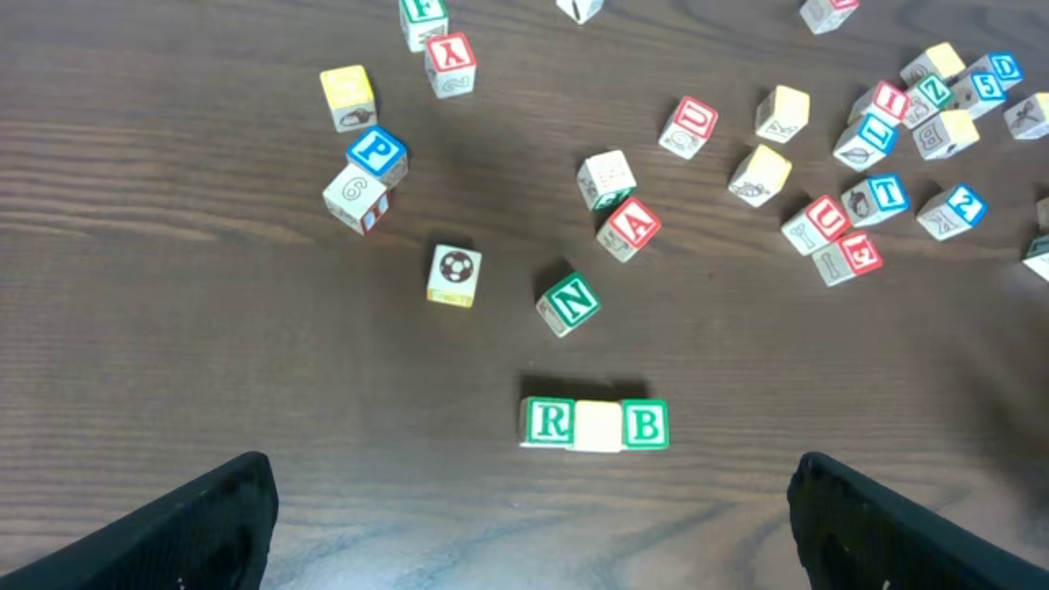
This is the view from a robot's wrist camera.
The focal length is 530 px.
**A hand sweeping in sideways from the right side of the frame would come level with which one first, the red-faced cube located at (x=631, y=226) or the block located at (x=345, y=82)?**
The red-faced cube.

**In a frame centered on the block located at (x=345, y=82) with image x pointing right, is the x coordinate of the red-faced cube located at (x=631, y=226) negative or positive?**
Positive.

**Moving your eyes downward from the top of the picture, which do you hit first: the red-faced cube located at (x=631, y=226) or the block located at (x=345, y=82)?**
The block.

**Suppose the image is mirrored top-to-bottom; is the block located at (x=345, y=82) then positioned higher in it than the red-faced cube located at (x=631, y=226)?**
No.

